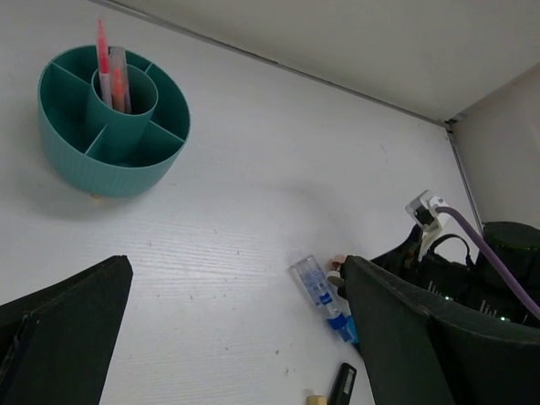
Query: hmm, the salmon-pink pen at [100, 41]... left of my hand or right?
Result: Left
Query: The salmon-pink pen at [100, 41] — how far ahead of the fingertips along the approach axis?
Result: 246 mm
